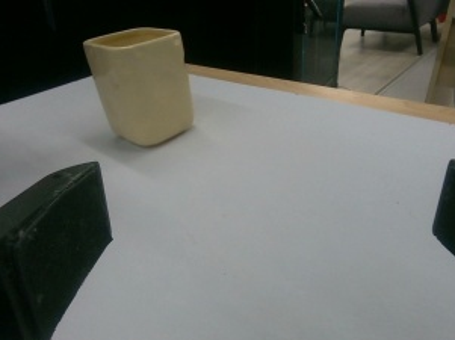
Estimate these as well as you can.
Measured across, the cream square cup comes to 97 millimeters.
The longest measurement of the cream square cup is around 142 millimeters.
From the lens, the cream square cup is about 330 millimeters away.
